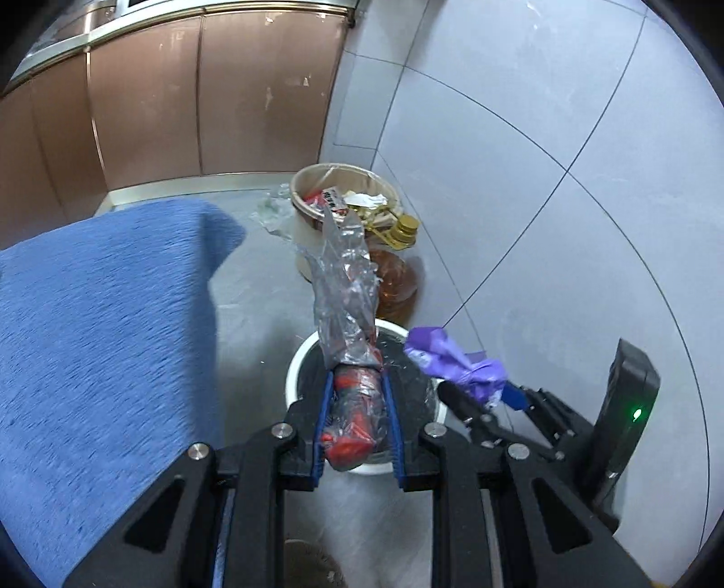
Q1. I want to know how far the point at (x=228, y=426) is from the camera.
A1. 536 millimetres

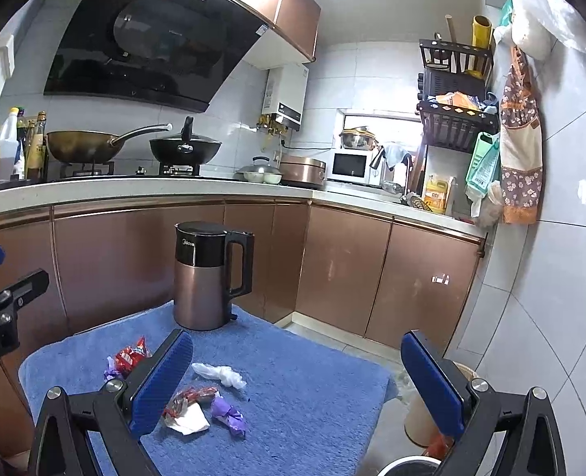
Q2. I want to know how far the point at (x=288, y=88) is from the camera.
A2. 1568 millimetres

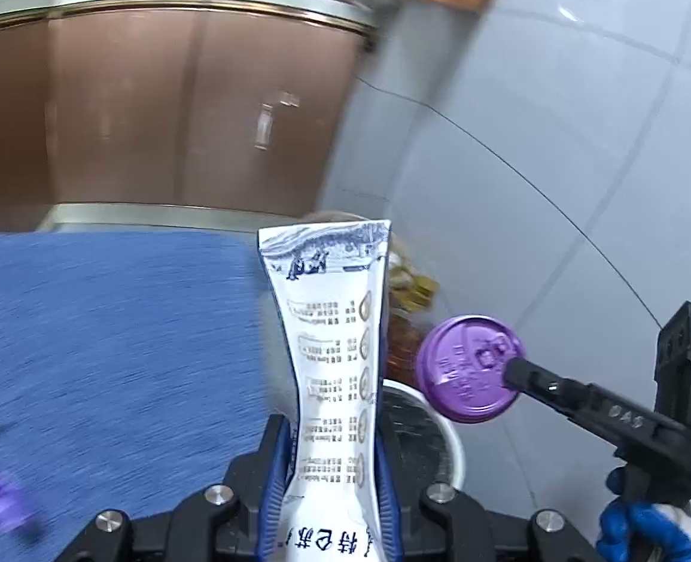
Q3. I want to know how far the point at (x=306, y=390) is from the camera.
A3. 106 millimetres

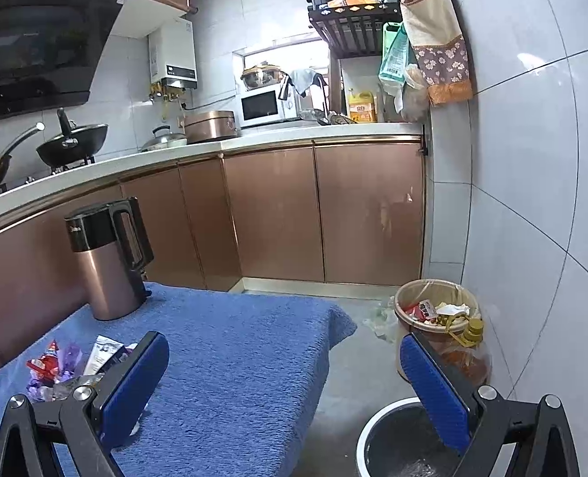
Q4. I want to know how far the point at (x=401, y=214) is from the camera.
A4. 1074 millimetres

